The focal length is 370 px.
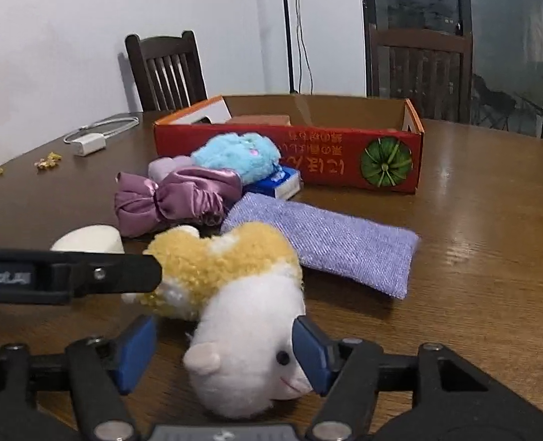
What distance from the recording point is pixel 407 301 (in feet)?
0.785

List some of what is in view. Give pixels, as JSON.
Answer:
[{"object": "pinkish-brown sponge block", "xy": [259, 119]}]

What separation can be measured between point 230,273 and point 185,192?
0.125 metres

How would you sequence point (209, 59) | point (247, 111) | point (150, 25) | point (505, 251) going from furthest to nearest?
point (209, 59) > point (150, 25) > point (247, 111) > point (505, 251)

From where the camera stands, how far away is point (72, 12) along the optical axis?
753 millimetres

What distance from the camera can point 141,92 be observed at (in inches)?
39.67

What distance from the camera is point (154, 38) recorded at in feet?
3.387

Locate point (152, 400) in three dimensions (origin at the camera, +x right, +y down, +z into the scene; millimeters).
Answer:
(-61, 96, 173)

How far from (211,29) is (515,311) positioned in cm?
159.0

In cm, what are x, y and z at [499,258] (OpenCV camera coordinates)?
(20.0, 3.0, 27.6)

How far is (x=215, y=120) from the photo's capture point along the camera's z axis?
589 mm

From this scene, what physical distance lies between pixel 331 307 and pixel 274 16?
2.042m

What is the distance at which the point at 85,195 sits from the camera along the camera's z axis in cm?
43.5

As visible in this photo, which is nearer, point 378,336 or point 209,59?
point 378,336

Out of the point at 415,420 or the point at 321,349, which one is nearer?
the point at 415,420

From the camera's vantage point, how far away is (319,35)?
1.873 meters

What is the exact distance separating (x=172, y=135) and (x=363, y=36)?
1.765 meters

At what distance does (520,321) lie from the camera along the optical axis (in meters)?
0.209
